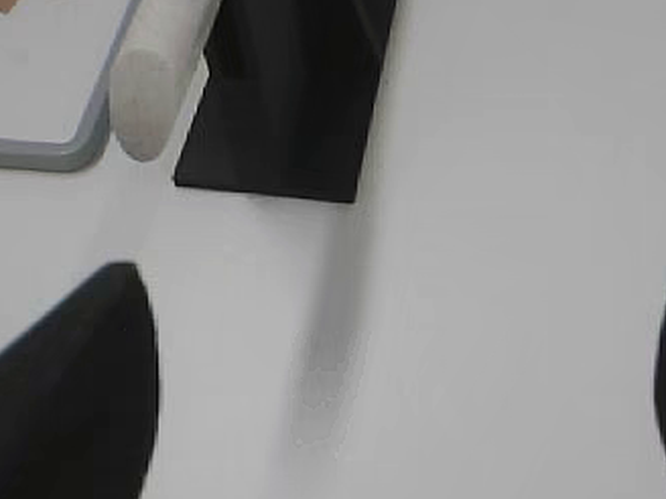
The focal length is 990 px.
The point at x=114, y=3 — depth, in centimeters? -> Around 47.8cm
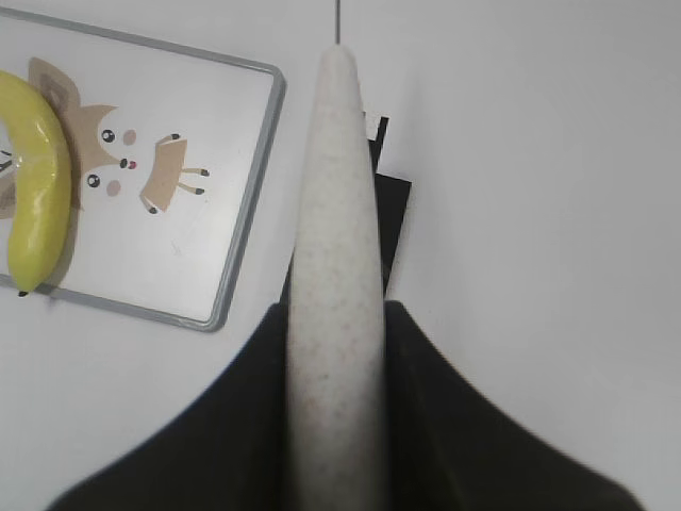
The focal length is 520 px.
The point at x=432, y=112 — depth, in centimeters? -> Around 42.6cm
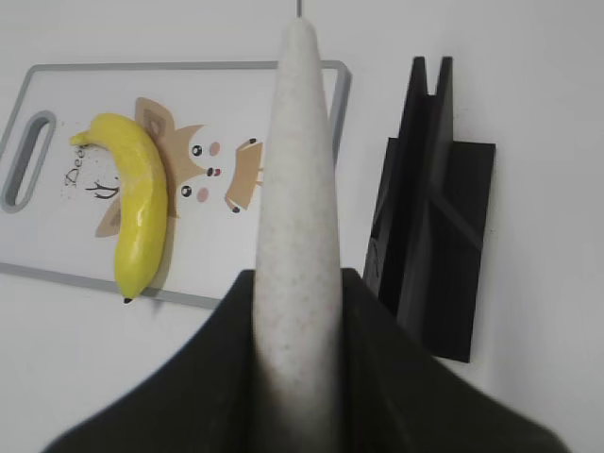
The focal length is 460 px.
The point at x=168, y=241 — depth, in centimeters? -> Around 39.0cm
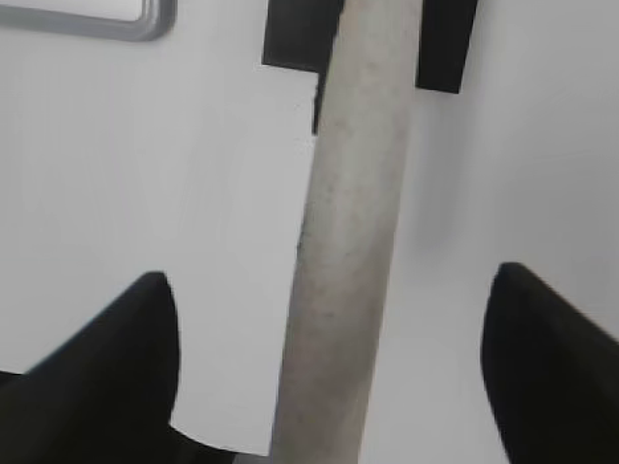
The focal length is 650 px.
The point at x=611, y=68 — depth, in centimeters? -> Around 23.9cm
